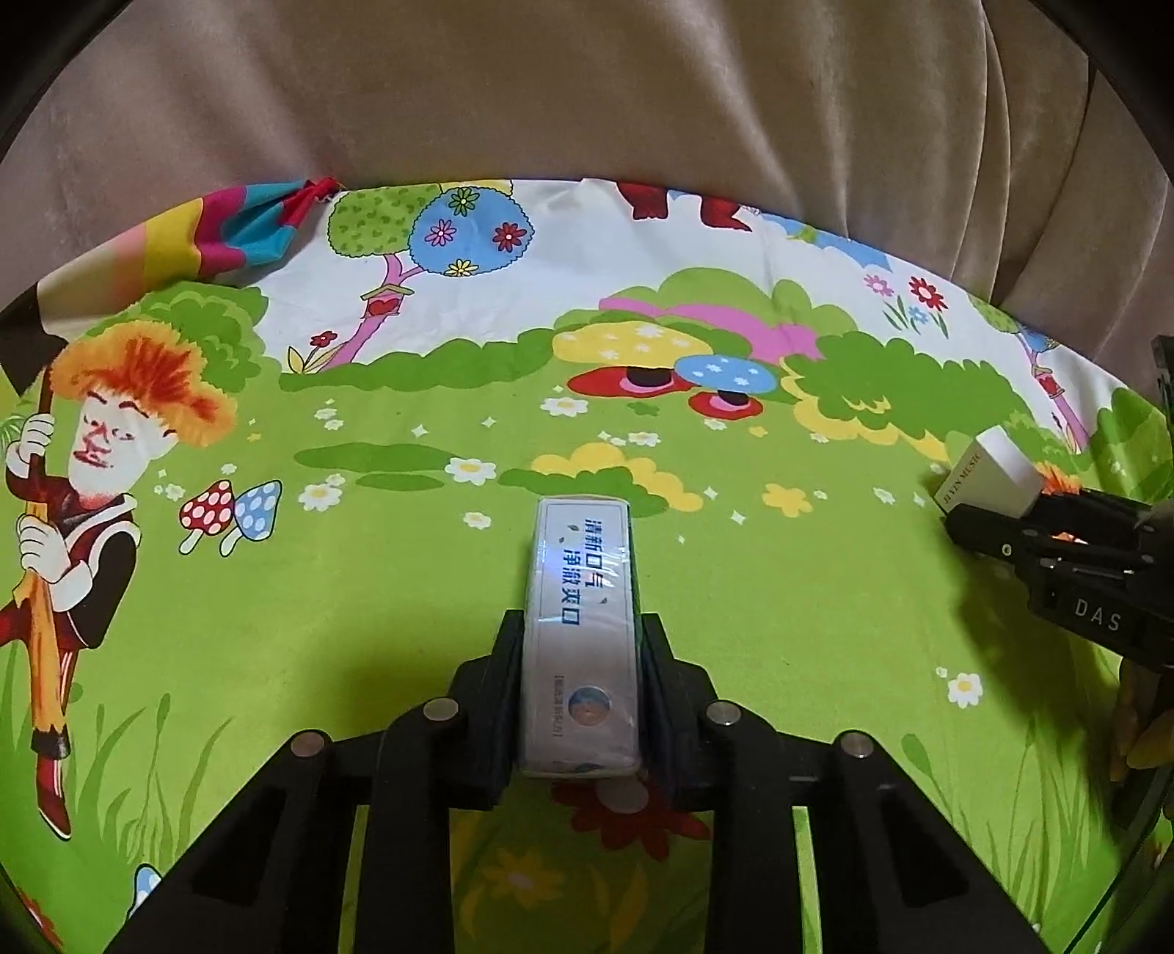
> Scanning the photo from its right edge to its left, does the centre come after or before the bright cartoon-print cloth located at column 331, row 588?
before
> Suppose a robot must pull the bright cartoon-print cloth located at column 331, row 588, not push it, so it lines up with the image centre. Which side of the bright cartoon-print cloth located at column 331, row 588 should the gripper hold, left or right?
right
